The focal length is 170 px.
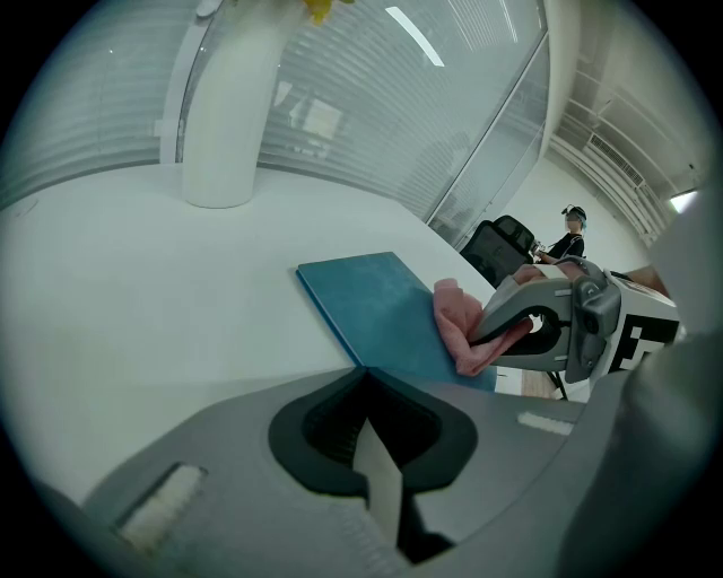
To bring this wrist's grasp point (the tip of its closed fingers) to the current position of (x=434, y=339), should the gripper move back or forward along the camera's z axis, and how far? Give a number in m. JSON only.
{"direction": "forward", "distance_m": 0.057}

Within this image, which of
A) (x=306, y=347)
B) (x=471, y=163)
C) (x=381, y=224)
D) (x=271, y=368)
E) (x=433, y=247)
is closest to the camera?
(x=271, y=368)

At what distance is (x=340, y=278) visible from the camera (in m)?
0.17

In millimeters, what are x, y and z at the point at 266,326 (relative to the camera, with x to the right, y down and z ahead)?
(-67, 29, 111)

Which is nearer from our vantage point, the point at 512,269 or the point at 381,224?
the point at 381,224

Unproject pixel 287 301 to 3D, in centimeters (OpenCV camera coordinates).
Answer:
(-6.0, 1.3, 13.3)

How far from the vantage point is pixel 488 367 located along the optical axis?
171mm

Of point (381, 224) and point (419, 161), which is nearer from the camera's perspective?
point (381, 224)

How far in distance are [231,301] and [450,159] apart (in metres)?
0.95

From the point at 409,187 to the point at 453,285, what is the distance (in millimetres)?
615

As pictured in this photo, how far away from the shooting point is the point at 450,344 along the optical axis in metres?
0.15

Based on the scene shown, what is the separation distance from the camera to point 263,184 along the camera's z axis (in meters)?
0.26

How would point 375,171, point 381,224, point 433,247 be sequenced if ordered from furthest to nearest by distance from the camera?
1. point 375,171
2. point 433,247
3. point 381,224

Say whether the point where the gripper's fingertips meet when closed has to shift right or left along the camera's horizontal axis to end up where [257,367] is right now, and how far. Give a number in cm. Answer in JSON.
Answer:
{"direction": "left", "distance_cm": 7.2}

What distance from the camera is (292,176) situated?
0.34 metres

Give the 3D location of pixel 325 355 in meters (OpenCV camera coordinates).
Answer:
(-0.025, 0.050, 0.118)

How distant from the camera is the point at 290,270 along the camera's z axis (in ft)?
0.52

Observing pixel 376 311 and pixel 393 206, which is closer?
pixel 376 311

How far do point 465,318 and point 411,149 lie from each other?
617 millimetres

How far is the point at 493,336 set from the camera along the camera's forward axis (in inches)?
5.71

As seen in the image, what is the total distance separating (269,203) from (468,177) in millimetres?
1140

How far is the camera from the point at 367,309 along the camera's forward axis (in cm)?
15.5

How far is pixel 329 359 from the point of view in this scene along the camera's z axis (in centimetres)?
11.7

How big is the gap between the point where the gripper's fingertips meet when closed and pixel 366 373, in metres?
0.007

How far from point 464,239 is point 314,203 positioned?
6.072 ft

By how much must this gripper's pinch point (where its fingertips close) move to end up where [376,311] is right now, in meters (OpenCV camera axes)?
(0.007, -0.030, 0.049)

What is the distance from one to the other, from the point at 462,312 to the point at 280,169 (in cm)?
46.5
